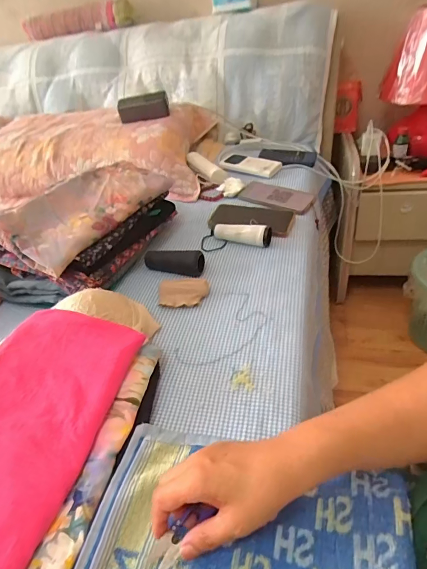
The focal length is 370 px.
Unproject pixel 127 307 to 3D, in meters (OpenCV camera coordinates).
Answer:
(-0.124, 0.033, 0.521)

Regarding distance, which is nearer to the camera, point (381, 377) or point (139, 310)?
point (139, 310)

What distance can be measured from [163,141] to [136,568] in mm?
829

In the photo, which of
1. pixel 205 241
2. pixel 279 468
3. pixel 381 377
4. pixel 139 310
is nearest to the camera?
pixel 279 468

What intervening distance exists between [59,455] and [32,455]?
1.03 inches

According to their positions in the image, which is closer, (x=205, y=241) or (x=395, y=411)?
(x=395, y=411)

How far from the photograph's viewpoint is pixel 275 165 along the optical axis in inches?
36.14

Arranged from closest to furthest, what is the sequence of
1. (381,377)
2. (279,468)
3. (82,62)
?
(279,468) < (381,377) < (82,62)

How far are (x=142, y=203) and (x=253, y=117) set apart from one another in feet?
1.952

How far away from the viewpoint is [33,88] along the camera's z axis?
118.9 cm

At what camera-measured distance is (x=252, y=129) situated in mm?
1074

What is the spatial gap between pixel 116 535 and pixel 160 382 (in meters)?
0.178

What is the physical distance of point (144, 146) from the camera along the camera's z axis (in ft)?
2.860

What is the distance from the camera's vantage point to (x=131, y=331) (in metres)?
0.468

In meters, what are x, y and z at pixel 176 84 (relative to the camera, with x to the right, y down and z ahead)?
(-0.110, -0.591, 1.099)

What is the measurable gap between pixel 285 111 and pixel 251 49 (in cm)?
18.4

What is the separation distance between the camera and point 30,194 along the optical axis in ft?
3.054

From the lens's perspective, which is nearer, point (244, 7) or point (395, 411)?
point (395, 411)

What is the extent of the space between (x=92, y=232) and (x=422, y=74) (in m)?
0.922

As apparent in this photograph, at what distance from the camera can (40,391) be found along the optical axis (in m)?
0.406

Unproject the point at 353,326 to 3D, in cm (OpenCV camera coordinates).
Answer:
(43.2, 13.1, 115.6)

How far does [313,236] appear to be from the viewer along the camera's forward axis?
0.770m

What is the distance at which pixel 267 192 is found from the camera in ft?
2.697
